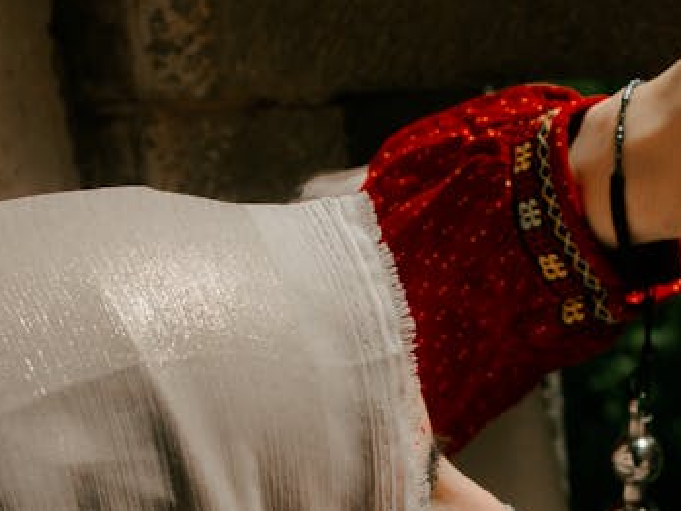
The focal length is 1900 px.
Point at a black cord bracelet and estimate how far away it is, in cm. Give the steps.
Location: (619, 172)
Endpoints: (619, 250), (629, 78)
Apparent span = √((629 − 619)² + (250 − 78)²) = 172 px
Actual span ≈ 5.6 cm
Depth = focal length × actual span / apparent span = 1900 × 5.6 / 172 = 61.9 cm
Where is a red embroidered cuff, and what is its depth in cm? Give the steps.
Location: (502, 252)
Endpoints: (482, 96), (521, 393)
Apparent span = √((521 − 482)² + (393 − 96)²) = 300 px
Actual span ≈ 10.2 cm
Depth = focal length × actual span / apparent span = 1900 × 10.2 / 300 = 64.6 cm
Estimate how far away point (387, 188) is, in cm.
65.6
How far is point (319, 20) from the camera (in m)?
0.753
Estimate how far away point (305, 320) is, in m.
0.536
